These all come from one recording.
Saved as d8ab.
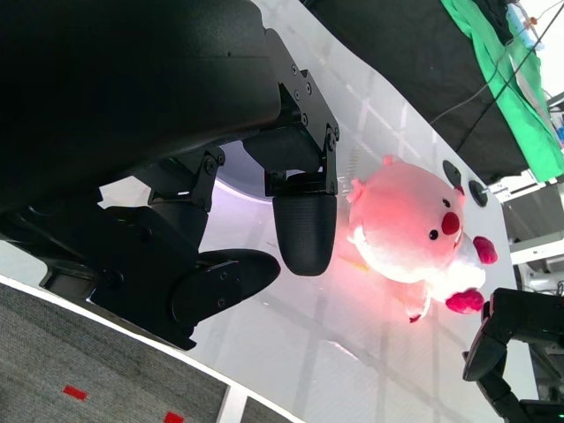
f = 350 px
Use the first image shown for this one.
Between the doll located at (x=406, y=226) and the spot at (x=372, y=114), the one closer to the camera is the doll located at (x=406, y=226).
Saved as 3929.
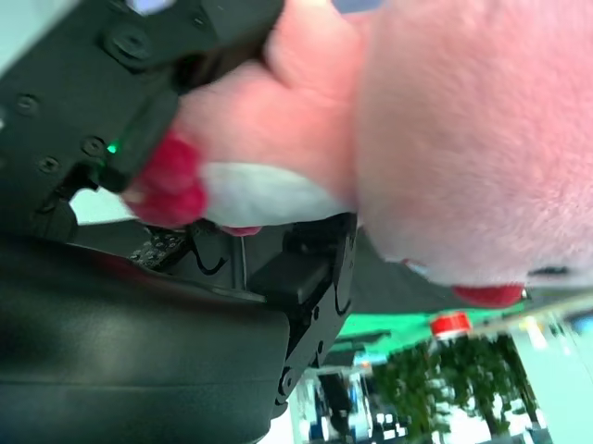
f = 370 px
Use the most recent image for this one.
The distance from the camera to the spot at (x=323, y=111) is 8.6cm.
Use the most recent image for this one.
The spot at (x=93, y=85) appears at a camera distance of 6.1cm.
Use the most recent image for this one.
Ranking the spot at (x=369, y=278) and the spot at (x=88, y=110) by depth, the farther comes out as the spot at (x=369, y=278).
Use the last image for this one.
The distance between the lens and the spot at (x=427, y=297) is 93.8cm.
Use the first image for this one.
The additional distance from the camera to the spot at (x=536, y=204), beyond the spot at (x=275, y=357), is 226.8cm.
